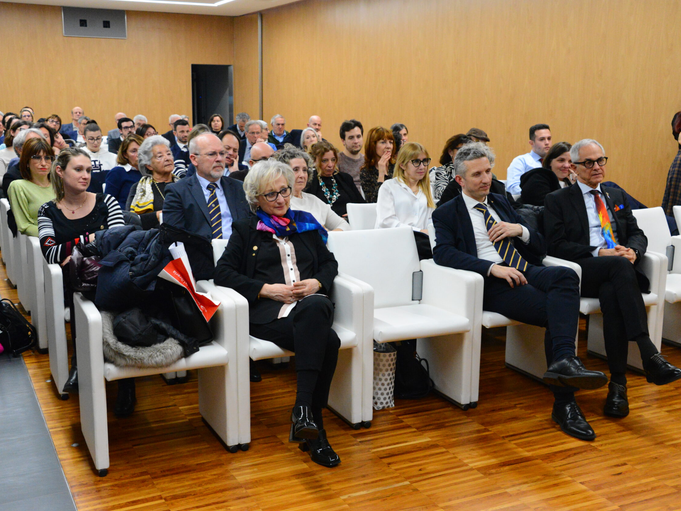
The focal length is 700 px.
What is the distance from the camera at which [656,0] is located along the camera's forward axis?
6700 mm

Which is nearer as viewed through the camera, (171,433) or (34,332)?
(171,433)

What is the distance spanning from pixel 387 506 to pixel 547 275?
1528mm

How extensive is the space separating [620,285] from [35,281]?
132 inches

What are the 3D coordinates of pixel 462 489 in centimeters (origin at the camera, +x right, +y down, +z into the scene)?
(49, 93, 282)

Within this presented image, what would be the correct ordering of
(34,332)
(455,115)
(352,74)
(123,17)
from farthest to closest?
(123,17) > (352,74) > (455,115) > (34,332)

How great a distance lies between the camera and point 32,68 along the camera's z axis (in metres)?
14.0

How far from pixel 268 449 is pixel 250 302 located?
2.19 feet

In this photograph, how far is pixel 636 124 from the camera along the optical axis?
278 inches

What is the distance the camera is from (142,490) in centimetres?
278

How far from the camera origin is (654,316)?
4.01 m

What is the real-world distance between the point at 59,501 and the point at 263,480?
0.79 meters

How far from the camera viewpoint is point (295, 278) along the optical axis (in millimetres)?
3341

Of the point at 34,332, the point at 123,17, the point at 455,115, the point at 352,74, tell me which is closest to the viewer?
the point at 34,332

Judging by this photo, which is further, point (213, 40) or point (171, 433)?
point (213, 40)

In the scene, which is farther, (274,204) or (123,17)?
(123,17)

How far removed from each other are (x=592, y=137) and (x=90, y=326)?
616cm

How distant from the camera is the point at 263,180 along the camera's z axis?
10.9 ft

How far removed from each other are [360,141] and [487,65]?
3178 millimetres

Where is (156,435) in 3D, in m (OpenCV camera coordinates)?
(-0.86, 0.84, 3.29)

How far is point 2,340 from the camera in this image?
4.32 metres

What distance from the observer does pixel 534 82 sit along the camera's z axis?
8169 millimetres

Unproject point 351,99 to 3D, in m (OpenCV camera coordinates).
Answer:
(0.19, -2.64, 11.96)
